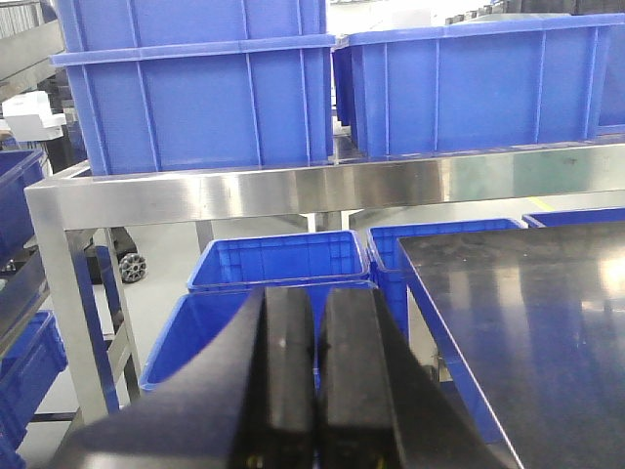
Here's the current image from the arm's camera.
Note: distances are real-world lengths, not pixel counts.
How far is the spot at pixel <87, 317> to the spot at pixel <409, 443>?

~66 cm

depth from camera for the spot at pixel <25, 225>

~114 cm

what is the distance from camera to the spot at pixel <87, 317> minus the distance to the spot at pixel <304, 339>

~55 cm

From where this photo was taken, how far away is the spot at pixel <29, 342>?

~119 cm

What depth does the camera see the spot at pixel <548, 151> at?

~59 cm

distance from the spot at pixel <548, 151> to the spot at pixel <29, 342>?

~121 cm

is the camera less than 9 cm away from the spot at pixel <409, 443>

yes

